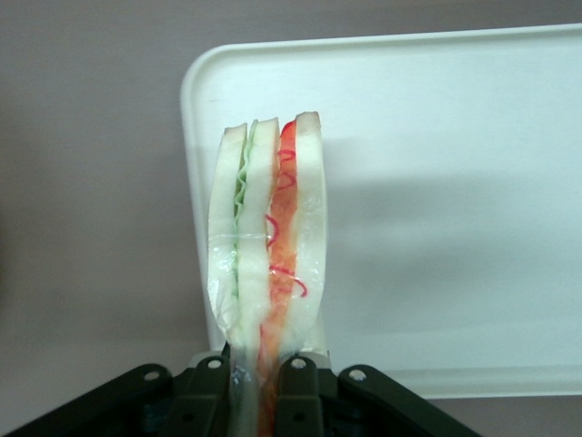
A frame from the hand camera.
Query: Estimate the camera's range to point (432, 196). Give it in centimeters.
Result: approximately 25cm
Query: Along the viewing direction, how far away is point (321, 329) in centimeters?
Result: approximately 13cm
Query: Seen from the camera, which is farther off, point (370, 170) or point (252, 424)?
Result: point (370, 170)
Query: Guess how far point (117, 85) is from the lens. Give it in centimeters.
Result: approximately 24cm
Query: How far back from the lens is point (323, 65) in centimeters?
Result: approximately 23cm
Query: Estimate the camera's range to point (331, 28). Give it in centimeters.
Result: approximately 23cm
